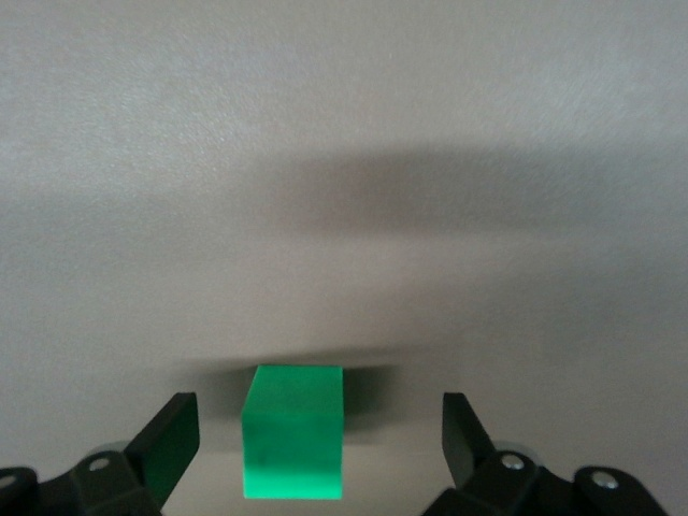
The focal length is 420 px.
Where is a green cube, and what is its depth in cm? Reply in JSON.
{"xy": [292, 432], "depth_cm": 13.2}
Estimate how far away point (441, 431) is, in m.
0.16
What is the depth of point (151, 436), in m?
0.12
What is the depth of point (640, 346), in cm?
15.3
